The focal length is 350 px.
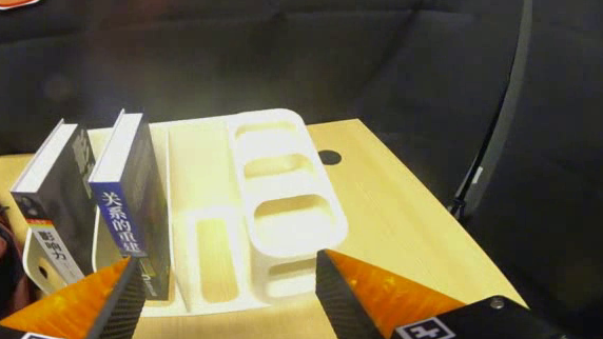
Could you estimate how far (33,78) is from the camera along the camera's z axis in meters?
0.455

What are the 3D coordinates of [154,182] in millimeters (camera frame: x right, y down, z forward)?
(-181, 23, 394)

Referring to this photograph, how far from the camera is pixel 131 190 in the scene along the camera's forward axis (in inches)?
11.04

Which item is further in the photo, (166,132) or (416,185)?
(416,185)

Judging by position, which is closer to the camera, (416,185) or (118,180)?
(118,180)

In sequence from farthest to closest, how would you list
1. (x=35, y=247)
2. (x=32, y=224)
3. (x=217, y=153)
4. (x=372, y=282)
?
(x=217, y=153) → (x=35, y=247) → (x=32, y=224) → (x=372, y=282)

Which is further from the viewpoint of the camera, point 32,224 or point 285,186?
point 285,186

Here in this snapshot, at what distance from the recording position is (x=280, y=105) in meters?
0.688

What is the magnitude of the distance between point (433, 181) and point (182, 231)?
733 millimetres

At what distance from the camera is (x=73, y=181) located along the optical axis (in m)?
0.299

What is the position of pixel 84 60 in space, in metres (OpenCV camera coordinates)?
(-0.375, -0.211, 0.471)

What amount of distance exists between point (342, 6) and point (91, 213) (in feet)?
1.819

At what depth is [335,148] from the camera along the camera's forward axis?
2.309 ft

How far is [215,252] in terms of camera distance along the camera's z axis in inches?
18.87

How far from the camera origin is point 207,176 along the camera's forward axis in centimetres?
50.7

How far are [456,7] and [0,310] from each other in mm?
1041

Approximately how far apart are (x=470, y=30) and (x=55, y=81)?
34.80 inches

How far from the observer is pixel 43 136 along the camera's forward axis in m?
0.563

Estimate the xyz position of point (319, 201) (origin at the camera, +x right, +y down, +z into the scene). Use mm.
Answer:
(22, 42, 387)

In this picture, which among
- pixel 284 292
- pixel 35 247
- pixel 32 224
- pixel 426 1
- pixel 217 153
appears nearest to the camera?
pixel 32 224

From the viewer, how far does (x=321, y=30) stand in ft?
1.882

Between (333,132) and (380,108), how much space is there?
5.10 inches

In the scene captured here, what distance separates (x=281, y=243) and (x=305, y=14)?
1.440 feet
